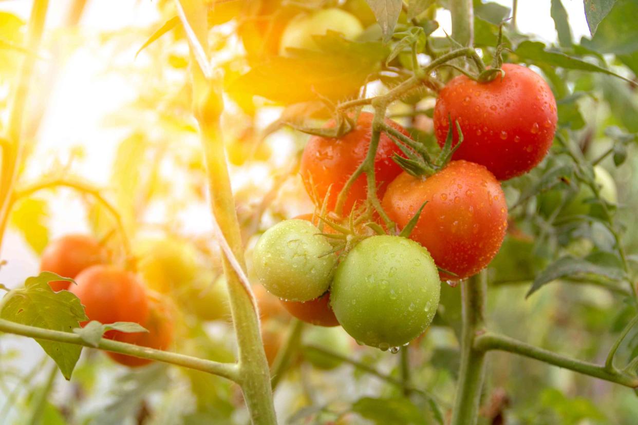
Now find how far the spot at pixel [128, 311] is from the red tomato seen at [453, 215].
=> Just about 31.9 centimeters.
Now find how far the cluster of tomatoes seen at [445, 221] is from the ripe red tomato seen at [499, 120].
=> Just about 6.5 centimeters.
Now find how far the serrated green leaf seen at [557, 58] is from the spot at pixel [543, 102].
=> Just about 6.7 centimeters.
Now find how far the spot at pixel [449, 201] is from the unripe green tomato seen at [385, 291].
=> Just about 6.3 centimeters.
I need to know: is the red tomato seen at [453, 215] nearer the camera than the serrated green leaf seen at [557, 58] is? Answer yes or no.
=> Yes.
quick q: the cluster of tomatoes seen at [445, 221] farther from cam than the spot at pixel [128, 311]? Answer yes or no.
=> No.
